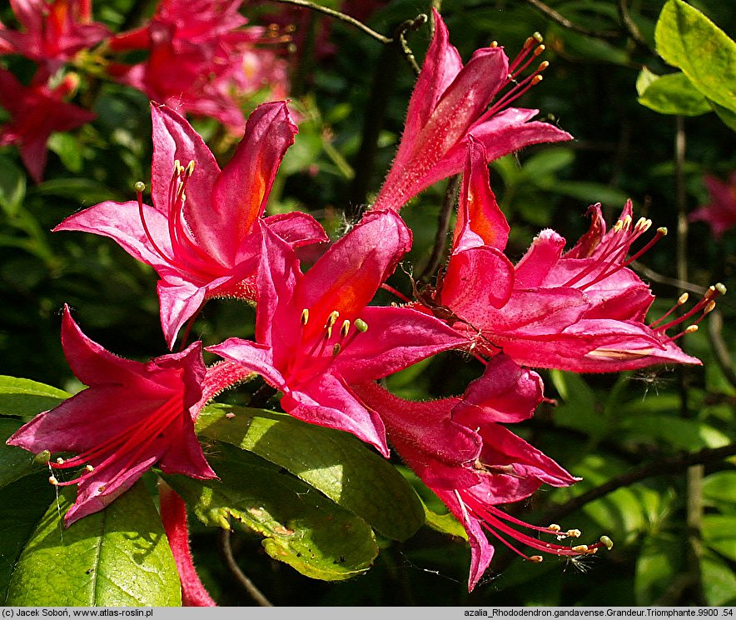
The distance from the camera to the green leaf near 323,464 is 7.0 inches.
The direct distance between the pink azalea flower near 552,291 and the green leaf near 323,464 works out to 1.5 inches.
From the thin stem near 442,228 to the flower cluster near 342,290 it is 2.1 inches.
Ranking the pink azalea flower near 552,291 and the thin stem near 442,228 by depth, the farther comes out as the thin stem.
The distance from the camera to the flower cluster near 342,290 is 7.1 inches.
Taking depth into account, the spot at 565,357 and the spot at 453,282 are 0.8 inches apart.
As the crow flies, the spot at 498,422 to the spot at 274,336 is 1.3 inches.
